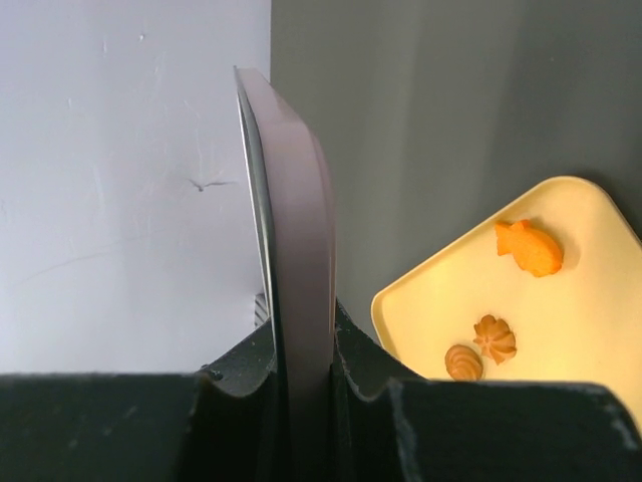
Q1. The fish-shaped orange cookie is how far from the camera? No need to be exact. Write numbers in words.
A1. three hundred one millimetres

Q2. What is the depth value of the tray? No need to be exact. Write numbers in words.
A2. three hundred millimetres

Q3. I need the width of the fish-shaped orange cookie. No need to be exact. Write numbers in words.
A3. thirty-three millimetres

